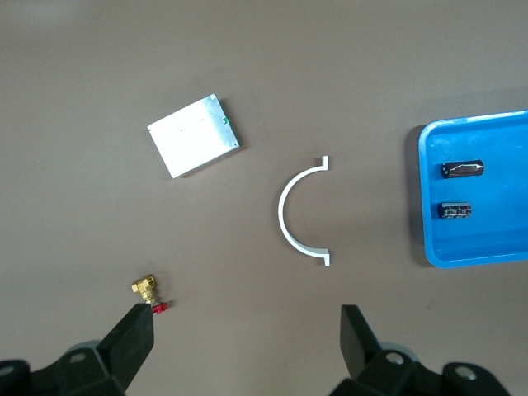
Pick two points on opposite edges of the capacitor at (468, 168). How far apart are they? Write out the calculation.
Actual span ≈ 6.8 cm
Edges: (442, 171), (483, 167)
Span in pixels = √((483 - 442)² + (171 - 167)²) = 41 px
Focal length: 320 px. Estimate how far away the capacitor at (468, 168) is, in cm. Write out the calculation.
Depth = focal length × actual span / span in pixels = 320 × 6.8 / 41 = 53.1 cm
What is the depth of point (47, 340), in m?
0.635
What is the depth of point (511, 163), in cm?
57.6
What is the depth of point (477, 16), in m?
0.551
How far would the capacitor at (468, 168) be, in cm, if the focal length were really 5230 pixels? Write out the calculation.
Depth = focal length × actual span / span in pixels = 5230 × 6.8 / 41 = 867.4 cm
